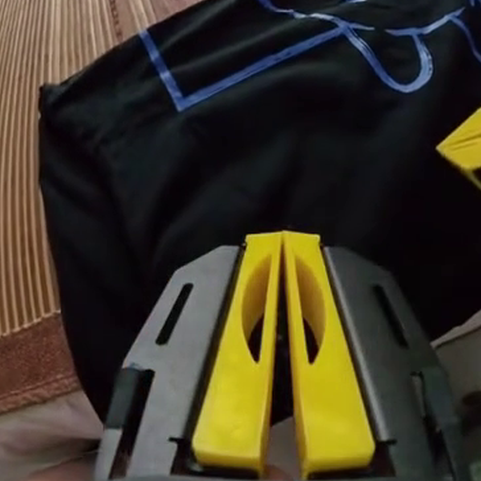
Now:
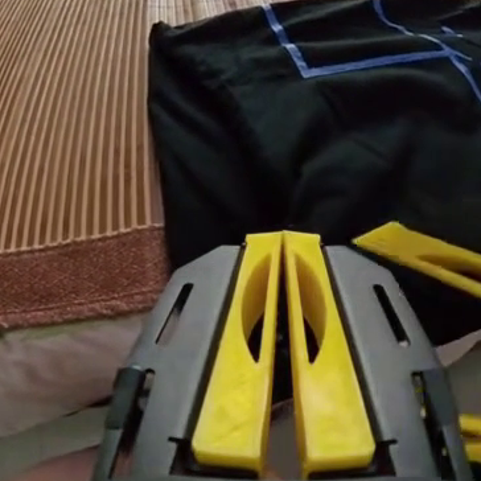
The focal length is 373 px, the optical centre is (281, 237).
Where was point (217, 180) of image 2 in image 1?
[99, 257]
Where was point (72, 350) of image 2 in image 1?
[26, 429]
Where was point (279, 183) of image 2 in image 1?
[139, 258]
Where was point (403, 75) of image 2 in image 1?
[284, 78]
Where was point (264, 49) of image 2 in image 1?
[141, 87]
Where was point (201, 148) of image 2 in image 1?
[85, 223]
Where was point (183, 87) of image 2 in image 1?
[66, 156]
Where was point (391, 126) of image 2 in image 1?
[270, 148]
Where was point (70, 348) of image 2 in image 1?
[24, 427]
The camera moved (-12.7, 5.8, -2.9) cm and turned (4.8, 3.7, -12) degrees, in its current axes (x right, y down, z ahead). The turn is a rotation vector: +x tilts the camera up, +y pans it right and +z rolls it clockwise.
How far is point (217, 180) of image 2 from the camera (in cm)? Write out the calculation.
Same point in image 1: (99, 257)
Lens distortion: too large to triangulate
Estimated depth ≈ 32.7 cm
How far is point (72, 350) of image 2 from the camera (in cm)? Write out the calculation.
Same point in image 1: (26, 429)
Lens distortion: too large to triangulate
Estimated depth ≈ 29.1 cm
